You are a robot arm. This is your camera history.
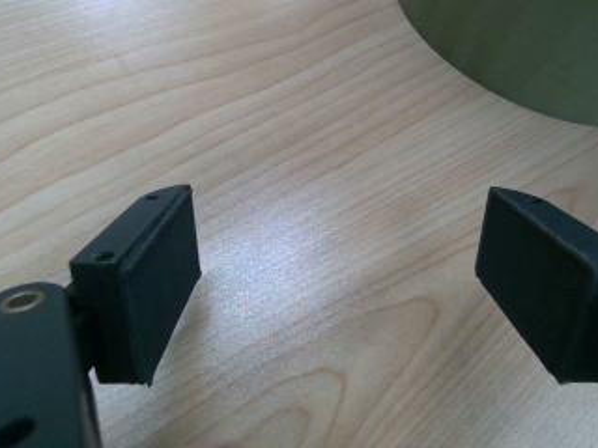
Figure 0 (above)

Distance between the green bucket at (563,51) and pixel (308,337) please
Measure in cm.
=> 13.8 centimeters
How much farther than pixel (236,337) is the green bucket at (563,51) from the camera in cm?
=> 3.2 centimeters
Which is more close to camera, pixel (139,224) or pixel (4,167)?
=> pixel (139,224)
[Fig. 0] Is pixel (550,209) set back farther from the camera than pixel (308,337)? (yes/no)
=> no
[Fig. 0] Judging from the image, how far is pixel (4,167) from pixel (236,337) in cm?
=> 9.1 centimeters
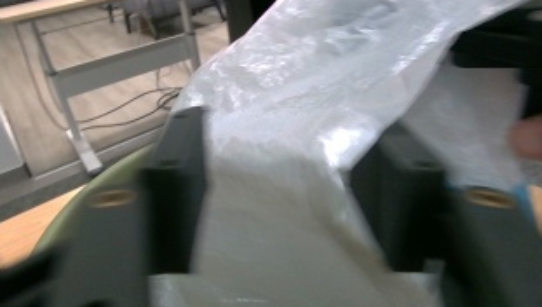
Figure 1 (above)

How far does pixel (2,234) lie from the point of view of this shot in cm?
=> 48.4 centimeters
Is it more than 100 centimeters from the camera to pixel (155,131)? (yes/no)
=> yes
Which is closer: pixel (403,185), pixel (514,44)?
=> pixel (403,185)
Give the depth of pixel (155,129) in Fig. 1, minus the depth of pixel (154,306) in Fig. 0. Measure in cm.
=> 190.2 centimeters
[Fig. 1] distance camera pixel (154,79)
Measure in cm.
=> 253.5 centimeters
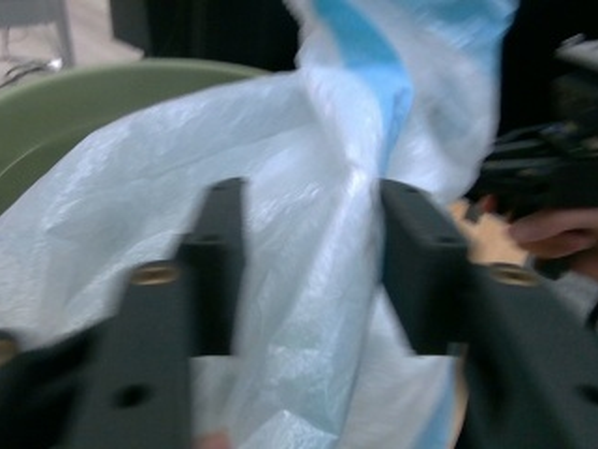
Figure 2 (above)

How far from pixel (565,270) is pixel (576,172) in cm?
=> 9.5 centimeters
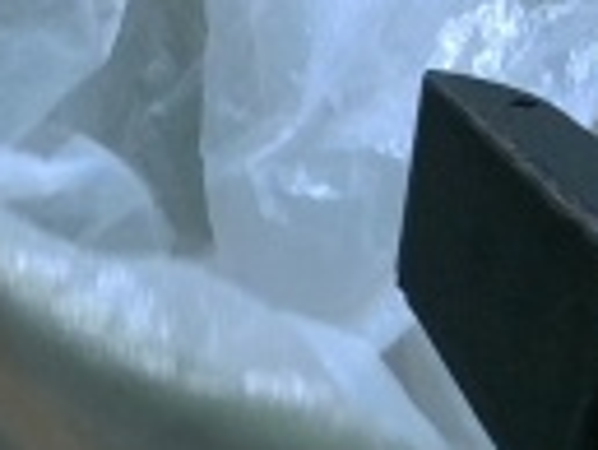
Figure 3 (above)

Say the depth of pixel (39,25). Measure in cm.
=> 18.6 centimeters
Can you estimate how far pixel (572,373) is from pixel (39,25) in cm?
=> 12.9 centimeters
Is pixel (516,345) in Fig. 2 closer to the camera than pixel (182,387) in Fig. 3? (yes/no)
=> yes
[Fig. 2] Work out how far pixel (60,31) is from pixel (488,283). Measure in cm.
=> 221.5 centimeters
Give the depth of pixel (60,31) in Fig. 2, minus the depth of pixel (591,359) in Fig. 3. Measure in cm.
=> 169.1 centimeters
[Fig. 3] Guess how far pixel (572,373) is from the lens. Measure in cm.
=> 9.0 centimeters
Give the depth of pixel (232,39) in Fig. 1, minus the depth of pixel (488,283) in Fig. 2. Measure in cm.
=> 215.7 centimeters
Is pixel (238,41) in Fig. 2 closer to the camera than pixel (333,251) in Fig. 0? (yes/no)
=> no
